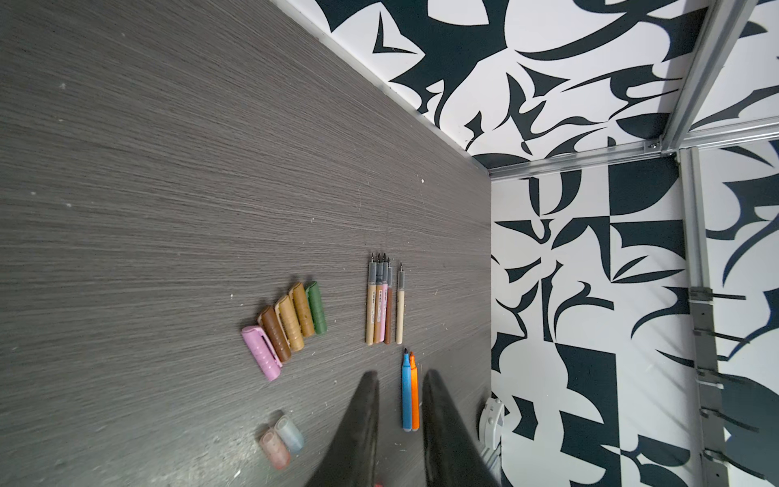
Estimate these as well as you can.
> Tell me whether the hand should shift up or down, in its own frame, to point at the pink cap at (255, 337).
Down.
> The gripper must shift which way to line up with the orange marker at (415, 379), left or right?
Right.
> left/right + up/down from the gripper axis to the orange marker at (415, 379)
0.031 m to the right; 0.327 m down.
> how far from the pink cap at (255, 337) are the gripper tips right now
Approx. 0.219 m.
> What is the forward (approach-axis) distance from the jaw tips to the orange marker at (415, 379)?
Approx. 0.246 m.
